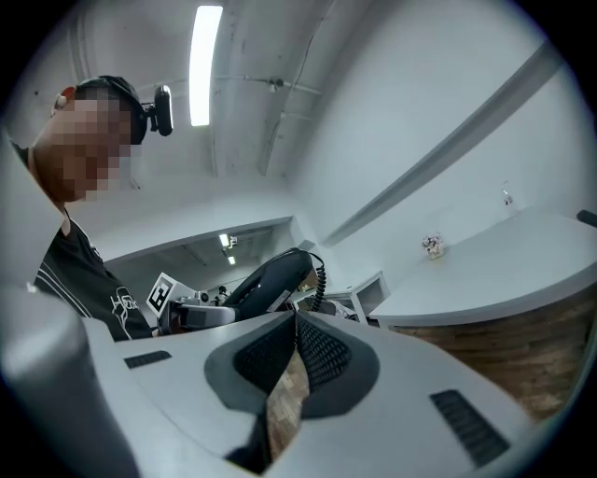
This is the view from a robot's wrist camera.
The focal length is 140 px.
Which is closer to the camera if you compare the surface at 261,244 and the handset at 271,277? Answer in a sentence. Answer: In the comparison between the surface at 261,244 and the handset at 271,277, the closer to the camera is the handset at 271,277.
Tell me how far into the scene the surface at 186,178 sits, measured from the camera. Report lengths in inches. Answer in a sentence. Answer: The camera is separated from the surface at 186,178 by 76.4 inches.
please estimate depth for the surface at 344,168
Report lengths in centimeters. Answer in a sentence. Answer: The surface at 344,168 has a depth from the camera of 148.3 centimeters.
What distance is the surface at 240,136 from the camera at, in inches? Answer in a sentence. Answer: The camera sees the surface at 240,136 at a depth of 72.4 inches.
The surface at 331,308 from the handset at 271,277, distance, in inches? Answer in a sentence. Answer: Measured point to point, the surface at 331,308 and the handset at 271,277 are 54.5 inches apart.
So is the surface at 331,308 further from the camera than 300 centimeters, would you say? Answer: No
